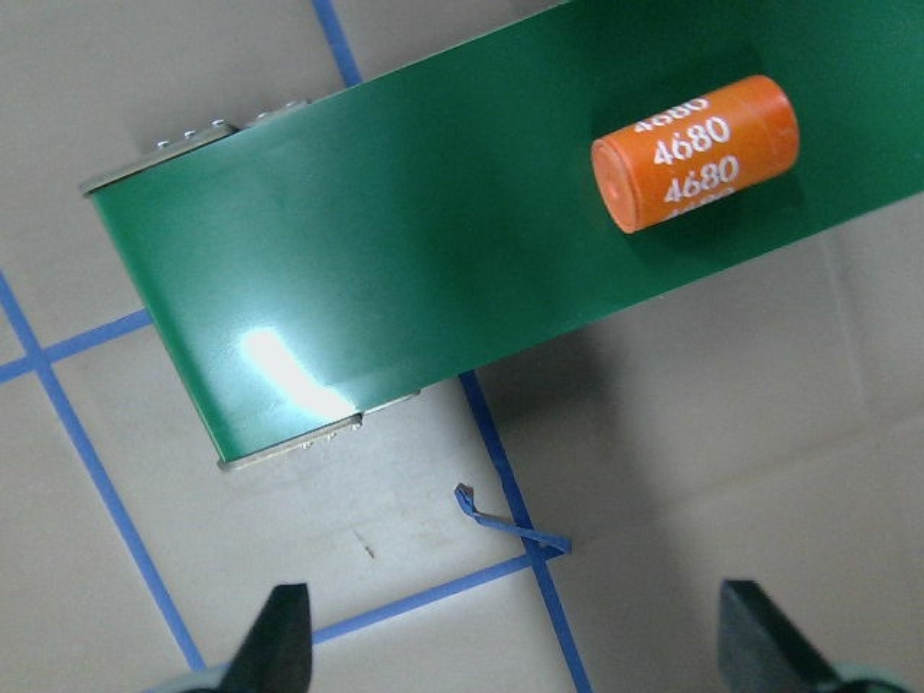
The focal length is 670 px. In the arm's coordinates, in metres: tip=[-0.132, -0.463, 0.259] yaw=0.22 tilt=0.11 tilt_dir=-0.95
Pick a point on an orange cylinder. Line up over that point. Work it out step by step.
Orange cylinder: pixel (726, 140)
Going straight down, the gripper lands at: (468, 356)
Error right in the image ~ 0.110 m
Error up in the image ~ 0.118 m
Image right, in the arm's axes = (cos(yaw), sin(yaw)) = (cos(0.22), sin(0.22)) = (0.976, 0.218)
Image up, in the arm's axes = (-sin(yaw), cos(yaw)) = (-0.218, 0.976)
Move = error right * image right + error up * image up = 0.110 * (0.976, 0.218) + 0.118 * (-0.218, 0.976) = (0.082, 0.139) m
Goal = tip + move = (-0.132, -0.463) + (0.082, 0.139) = (-0.050, -0.324) m
Distance to move = sqrt(0.082**2 + 0.139**2) = 0.161 m
Lined up before moving (within 0.02 m)? 0.161 >= 0.02, so no
